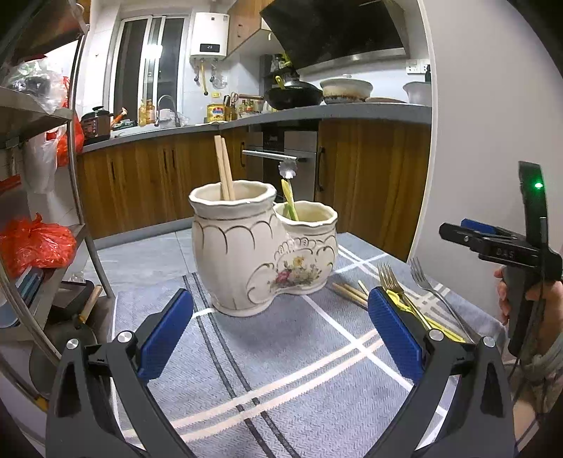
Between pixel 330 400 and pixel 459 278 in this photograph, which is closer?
pixel 330 400

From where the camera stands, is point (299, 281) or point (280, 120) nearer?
point (299, 281)

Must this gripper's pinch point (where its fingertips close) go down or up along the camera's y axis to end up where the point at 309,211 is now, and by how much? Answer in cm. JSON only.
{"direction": "up", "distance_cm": 6.2}

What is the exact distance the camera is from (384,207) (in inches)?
20.67

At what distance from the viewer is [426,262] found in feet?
1.14

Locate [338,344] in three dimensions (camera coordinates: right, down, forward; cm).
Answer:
(6.1, 11.4, 19.4)

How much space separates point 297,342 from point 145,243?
1.56 m

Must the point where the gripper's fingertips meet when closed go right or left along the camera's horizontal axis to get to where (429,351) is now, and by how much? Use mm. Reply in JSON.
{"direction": "right", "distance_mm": 57}

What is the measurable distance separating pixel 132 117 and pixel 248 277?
224.5 centimetres

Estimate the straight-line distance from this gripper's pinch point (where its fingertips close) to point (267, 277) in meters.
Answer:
0.08

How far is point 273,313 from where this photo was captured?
23.7cm

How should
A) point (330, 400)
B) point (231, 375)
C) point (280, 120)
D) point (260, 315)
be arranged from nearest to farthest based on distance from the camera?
point (330, 400) < point (231, 375) < point (260, 315) < point (280, 120)

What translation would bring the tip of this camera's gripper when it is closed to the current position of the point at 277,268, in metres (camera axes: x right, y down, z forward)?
(-0.001, 0.002, 0.085)

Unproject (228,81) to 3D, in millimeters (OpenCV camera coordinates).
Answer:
(-500, -1505, 1756)

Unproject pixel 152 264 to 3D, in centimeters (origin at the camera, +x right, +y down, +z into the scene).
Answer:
(-78.2, 20.1, 117.7)

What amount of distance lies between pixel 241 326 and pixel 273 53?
2.12 meters

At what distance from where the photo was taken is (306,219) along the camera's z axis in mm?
289

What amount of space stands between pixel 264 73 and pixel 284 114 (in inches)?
53.41

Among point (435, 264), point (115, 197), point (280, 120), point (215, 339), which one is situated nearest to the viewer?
point (215, 339)

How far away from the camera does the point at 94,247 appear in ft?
2.08

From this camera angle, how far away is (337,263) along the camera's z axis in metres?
0.33

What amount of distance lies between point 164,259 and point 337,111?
48.88 inches

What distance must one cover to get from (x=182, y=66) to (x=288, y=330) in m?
2.38

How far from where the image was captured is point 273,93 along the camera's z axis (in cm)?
103.9

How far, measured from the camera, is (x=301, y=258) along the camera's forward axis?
0.759ft

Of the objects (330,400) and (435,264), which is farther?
(435,264)

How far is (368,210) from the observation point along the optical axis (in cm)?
57.5
